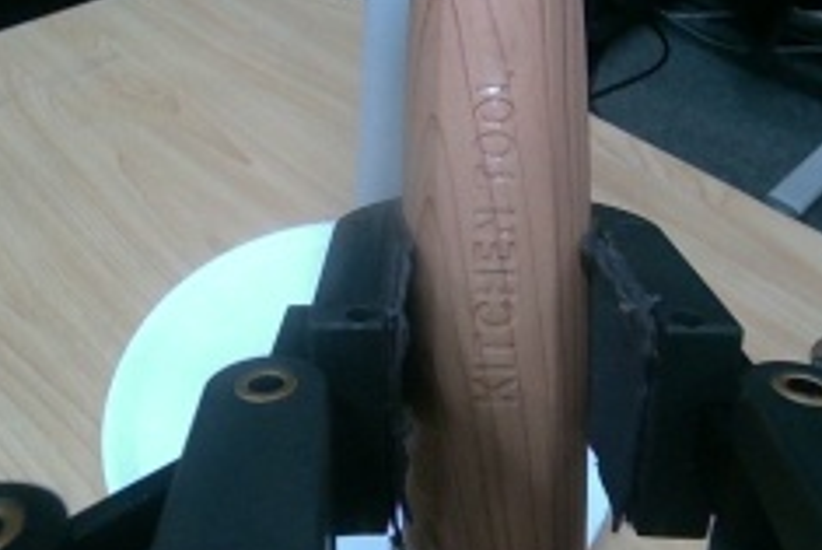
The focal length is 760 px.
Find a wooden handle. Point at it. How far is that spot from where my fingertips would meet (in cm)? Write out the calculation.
Where the fingertips would meet: at (475, 278), depth ~ 11.2 cm
Wooden handle: at (494, 197), depth ~ 8.9 cm
Ahead = object depth - fingertip depth = 8.9 - 11.2 = -2.3 cm
Right of the fingertips ~ 0.1 cm
Down from the fingertips ~ -1.1 cm
Distance = sqrt(ahead**2 + right**2 + down**2) = sqrt((-2.3)**2 + 0.1**2 + (-1.1)**2) = 2.6 cm
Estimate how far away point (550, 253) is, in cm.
9.0
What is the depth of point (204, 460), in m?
0.061
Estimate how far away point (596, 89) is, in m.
1.589
